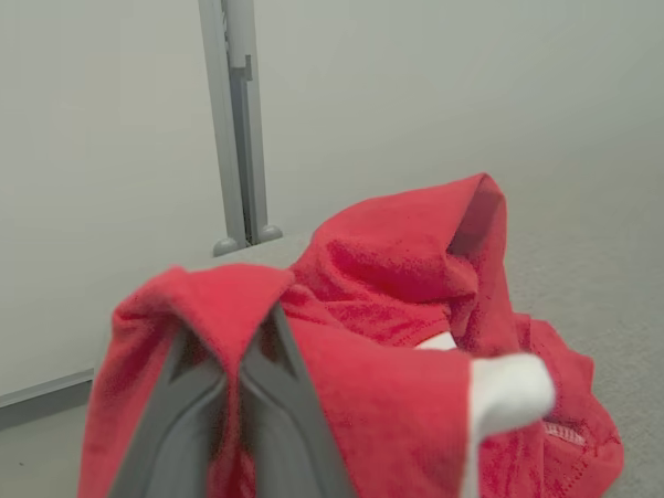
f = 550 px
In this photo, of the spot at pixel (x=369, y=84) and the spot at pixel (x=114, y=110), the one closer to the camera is the spot at pixel (x=114, y=110).
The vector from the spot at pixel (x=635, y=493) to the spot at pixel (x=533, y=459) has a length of 52 mm.
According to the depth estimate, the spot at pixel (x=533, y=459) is 267 mm from the camera.
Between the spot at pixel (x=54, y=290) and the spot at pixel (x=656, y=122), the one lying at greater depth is the spot at pixel (x=656, y=122).
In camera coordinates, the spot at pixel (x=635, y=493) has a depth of 276 mm.
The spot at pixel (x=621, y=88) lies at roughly 1133 mm from the camera.
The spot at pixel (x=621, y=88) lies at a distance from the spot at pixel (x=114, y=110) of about 952 mm.
